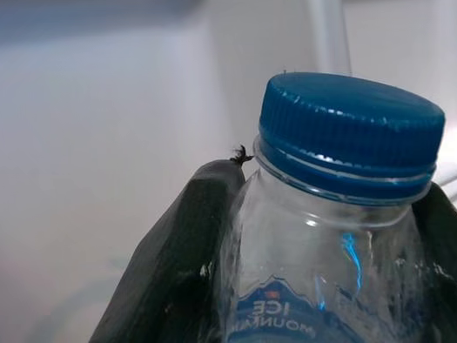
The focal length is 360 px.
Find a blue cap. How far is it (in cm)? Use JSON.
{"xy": [347, 130], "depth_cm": 5.8}
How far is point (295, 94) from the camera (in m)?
0.062
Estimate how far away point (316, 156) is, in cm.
6.1
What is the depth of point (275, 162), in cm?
6.5
